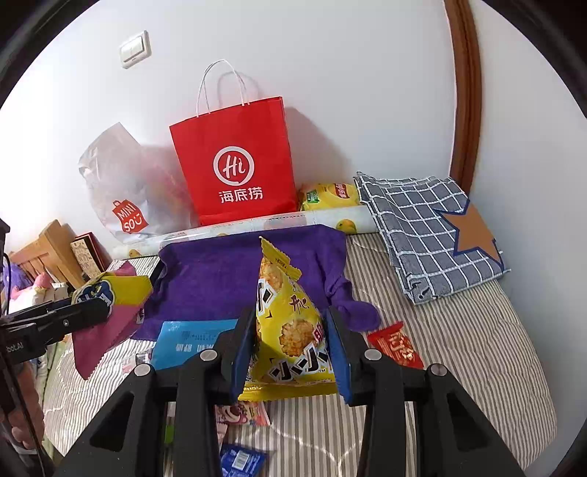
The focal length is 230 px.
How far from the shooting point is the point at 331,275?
0.32 meters

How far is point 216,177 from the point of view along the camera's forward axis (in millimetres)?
428

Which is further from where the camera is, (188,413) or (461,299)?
(461,299)

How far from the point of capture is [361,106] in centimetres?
41.8

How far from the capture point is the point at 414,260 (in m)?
0.32

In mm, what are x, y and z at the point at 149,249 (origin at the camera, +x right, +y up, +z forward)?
(-328, 14, 458)

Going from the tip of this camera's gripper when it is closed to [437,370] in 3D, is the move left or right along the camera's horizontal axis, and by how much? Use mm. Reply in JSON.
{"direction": "right", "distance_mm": 53}

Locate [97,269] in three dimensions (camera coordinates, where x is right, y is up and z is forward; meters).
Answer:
(-0.773, -0.057, 0.665)

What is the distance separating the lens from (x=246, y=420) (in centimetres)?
19.6

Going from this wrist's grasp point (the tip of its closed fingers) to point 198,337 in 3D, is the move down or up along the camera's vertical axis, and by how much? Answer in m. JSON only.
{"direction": "down", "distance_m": 0.058}

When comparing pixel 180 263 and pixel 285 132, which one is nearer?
pixel 285 132

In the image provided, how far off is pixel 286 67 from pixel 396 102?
26.4 cm

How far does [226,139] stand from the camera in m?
0.38

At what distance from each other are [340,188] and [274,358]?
0.48 metres

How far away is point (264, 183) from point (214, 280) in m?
0.21

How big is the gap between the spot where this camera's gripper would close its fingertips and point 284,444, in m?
0.17

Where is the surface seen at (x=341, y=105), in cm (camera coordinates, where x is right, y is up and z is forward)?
(11.4, 33.6, 41.9)

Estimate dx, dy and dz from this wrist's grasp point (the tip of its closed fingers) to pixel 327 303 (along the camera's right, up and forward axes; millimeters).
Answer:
(52, -32, 182)

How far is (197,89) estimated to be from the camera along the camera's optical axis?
0.38m

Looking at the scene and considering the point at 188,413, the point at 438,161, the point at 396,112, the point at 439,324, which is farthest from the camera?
the point at 438,161

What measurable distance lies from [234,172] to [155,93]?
31.8 cm

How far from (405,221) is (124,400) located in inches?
17.83

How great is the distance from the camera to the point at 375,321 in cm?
28.4

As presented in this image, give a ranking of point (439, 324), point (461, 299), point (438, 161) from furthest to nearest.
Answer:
point (438, 161) > point (461, 299) > point (439, 324)

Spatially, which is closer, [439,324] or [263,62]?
[439,324]

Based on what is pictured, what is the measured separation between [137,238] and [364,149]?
0.60 metres

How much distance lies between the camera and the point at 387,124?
0.44 meters
